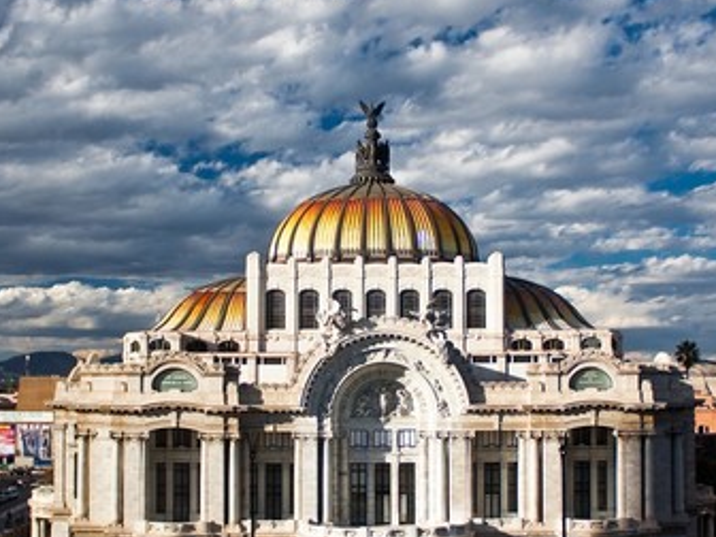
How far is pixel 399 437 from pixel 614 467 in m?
12.9

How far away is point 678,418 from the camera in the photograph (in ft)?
255

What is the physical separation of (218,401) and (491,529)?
56.7ft

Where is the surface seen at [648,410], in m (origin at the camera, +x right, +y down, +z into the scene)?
(16.85, 8.24, 72.72)

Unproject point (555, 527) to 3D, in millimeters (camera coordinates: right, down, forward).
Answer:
(11303, 14871, 71928)

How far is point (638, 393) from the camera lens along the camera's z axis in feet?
240

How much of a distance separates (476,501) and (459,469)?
238 centimetres

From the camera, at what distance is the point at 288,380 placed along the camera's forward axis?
76890 millimetres

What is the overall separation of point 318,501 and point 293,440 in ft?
13.2

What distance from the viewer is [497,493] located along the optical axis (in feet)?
242

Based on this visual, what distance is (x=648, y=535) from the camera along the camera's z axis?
72596 mm

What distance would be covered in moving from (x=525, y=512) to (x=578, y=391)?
7.72 meters

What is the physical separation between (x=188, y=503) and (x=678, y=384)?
31042 millimetres

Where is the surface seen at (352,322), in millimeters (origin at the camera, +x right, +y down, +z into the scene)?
(-303, 3159, 72591)

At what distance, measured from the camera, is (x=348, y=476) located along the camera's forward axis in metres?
73.3

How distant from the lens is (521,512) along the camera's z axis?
72.6 metres

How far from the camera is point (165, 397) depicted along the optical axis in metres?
72.8

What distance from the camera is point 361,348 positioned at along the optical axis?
72309mm
